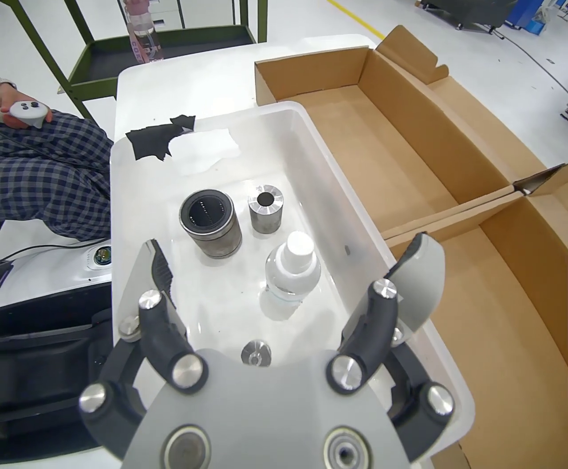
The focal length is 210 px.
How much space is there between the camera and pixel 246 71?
1.367ft

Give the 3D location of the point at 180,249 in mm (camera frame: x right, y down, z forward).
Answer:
(-114, 28, 246)

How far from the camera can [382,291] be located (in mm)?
81

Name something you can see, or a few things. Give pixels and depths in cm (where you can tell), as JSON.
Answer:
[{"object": "small steel cylinder", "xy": [266, 207], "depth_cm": 21.6}, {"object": "dark ring bearing", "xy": [210, 221]}, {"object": "small white-capped bottle", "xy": [292, 266]}]

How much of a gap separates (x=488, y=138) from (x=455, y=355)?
404 millimetres

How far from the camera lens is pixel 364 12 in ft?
6.926

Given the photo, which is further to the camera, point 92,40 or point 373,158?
point 92,40

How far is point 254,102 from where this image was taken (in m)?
0.373

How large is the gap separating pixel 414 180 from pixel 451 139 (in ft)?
0.225

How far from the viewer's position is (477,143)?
24.9cm

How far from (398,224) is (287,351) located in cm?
20.1

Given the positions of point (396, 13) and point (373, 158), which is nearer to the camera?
point (373, 158)

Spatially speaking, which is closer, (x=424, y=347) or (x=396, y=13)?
(x=424, y=347)

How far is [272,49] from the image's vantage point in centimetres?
45.9

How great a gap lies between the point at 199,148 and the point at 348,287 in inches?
8.39

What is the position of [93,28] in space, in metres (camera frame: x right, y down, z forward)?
(-1.763, -1.890, 1.793)

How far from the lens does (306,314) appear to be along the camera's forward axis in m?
0.219

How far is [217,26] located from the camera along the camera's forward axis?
0.812 meters
